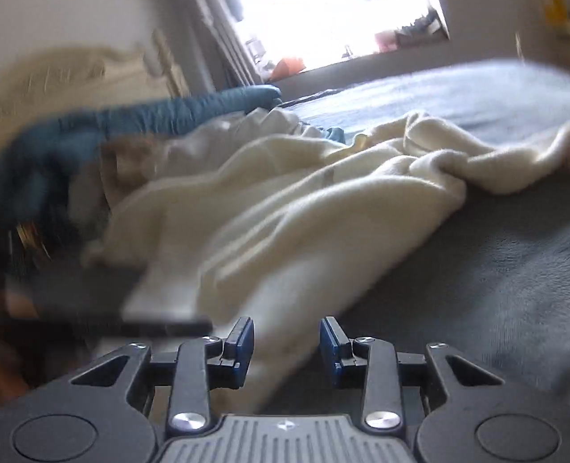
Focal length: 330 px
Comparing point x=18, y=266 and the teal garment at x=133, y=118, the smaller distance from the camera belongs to point x=18, y=266.
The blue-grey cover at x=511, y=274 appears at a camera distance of 212 millimeters.
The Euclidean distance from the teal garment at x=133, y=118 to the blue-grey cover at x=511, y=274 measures 1315 millimeters.
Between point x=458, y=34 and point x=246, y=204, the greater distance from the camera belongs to point x=458, y=34.
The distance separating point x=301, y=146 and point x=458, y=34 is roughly 1847 millimeters.
